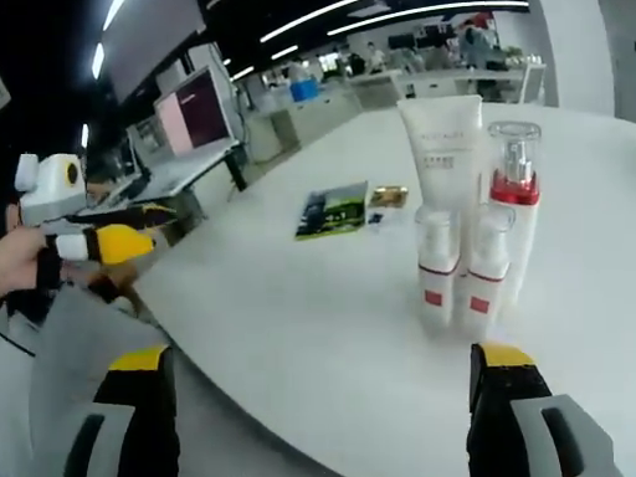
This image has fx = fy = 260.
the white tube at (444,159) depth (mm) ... 166
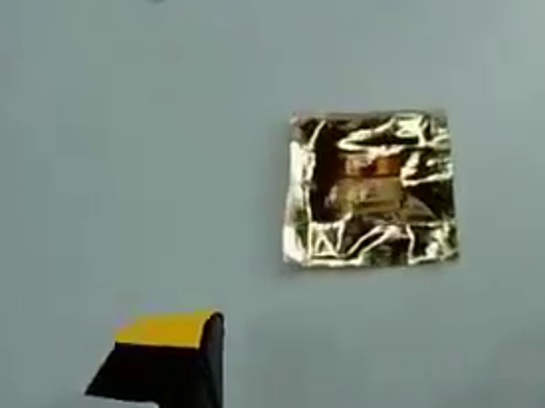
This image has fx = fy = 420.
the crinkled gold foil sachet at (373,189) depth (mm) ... 154
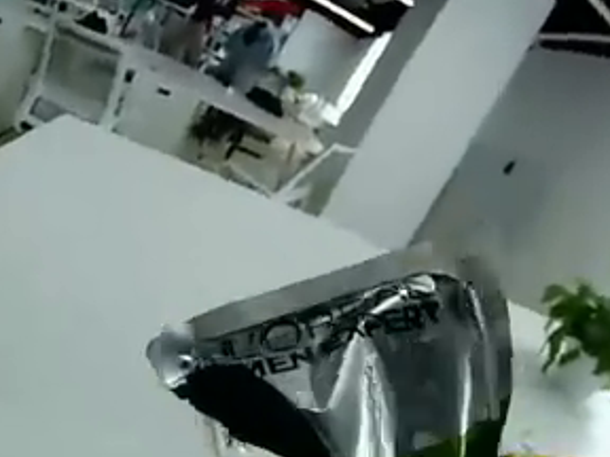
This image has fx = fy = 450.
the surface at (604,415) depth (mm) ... 870
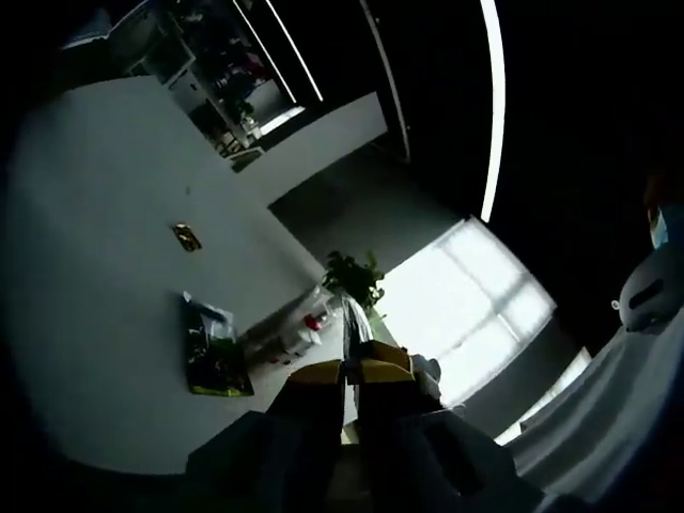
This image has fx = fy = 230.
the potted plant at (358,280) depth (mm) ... 1142
